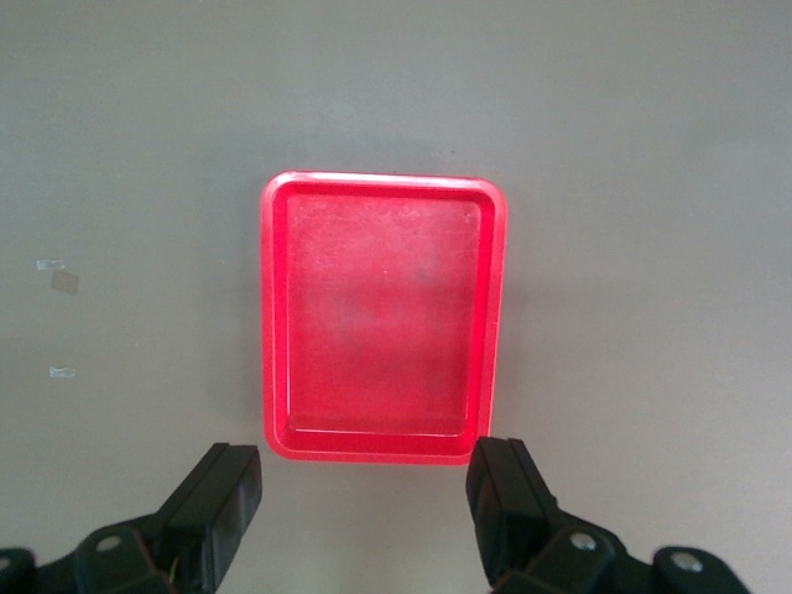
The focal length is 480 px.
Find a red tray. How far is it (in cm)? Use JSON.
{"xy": [384, 265], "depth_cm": 54.8}
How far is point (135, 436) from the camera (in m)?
0.591
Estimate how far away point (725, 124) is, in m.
0.519
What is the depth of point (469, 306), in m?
0.557
